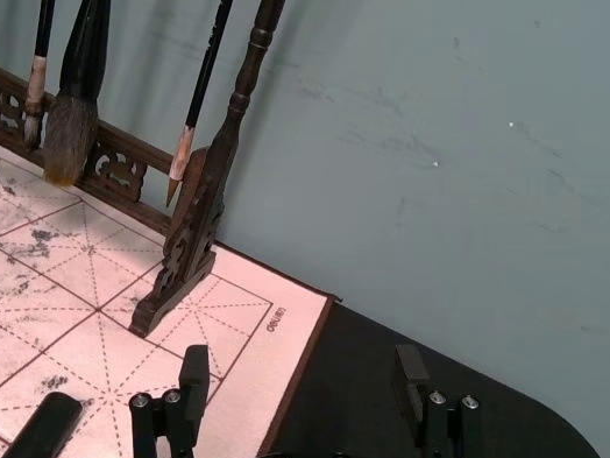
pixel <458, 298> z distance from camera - 16.5 inches.
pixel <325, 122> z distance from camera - 15.3 inches.
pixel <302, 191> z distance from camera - 16.3 inches.
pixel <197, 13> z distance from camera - 14.9 inches.
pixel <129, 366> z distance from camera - 11.1 inches.
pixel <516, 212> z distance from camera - 15.0 inches.
